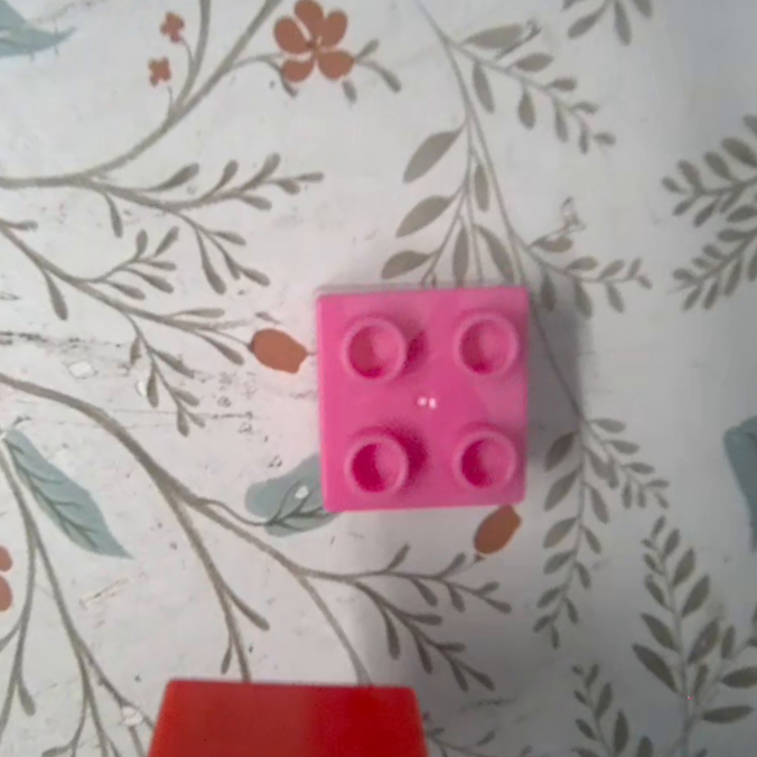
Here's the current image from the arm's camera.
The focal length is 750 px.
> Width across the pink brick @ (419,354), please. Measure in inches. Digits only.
1.2
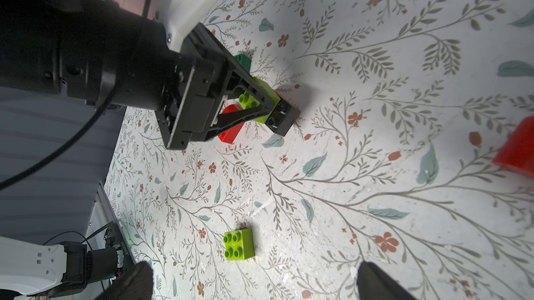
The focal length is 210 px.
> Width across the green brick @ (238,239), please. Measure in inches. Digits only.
1.5
